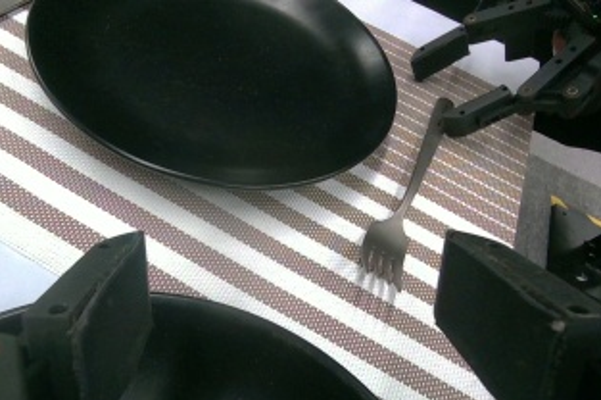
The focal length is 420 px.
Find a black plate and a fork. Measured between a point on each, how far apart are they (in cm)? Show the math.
Black plate: at (233, 91), depth ≈ 25.0 cm
Fork: at (384, 241), depth ≈ 22.3 cm
Offset in the image plane ≈ 12.1 cm
Depth offset = 25.0 − 22.3 = 2.7 cm
Straight-line distance = √(offset in the image plane² + depth offset²) = √(12.1² + 2.7²) = 12.4 cm
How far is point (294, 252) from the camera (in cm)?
20.8
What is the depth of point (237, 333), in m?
0.145
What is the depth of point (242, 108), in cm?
24.4
